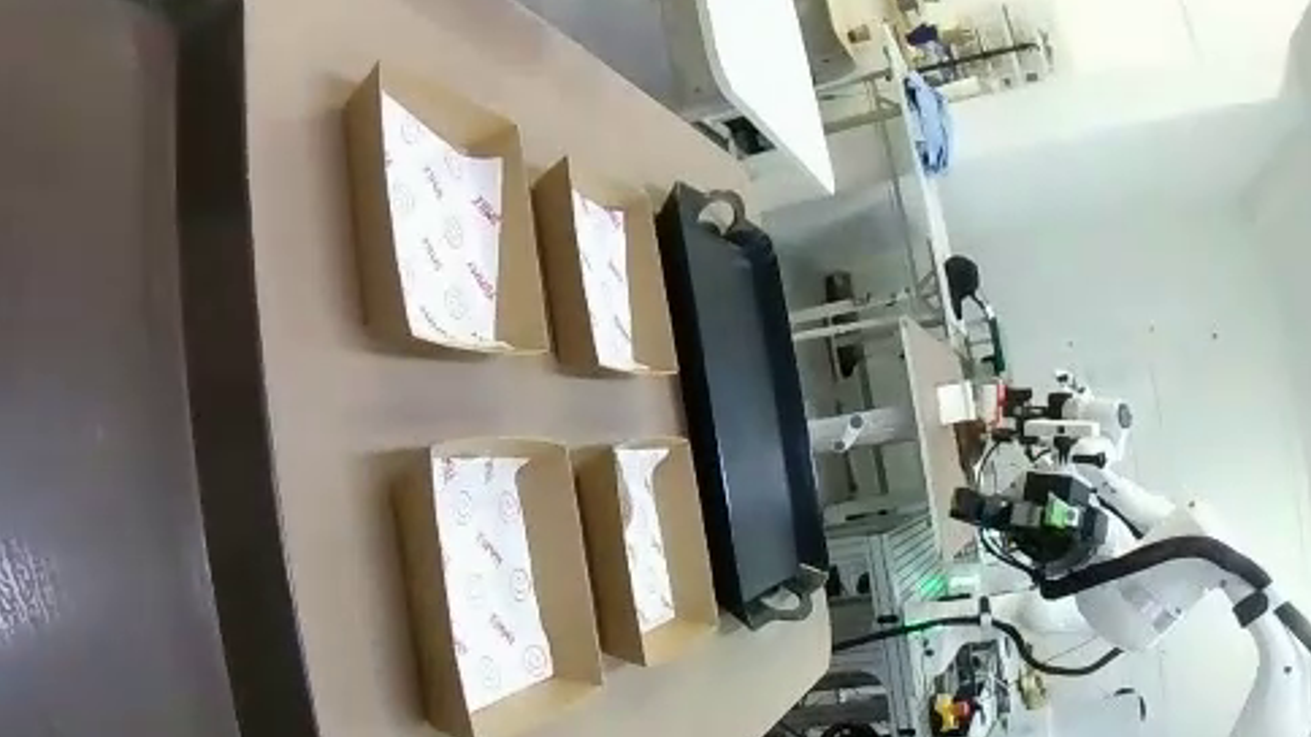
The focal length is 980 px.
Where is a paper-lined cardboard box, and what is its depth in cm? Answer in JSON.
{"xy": [662, 497], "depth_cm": 73.1}
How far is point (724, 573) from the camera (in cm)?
80.4
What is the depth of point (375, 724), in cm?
41.1
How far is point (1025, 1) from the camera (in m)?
4.113
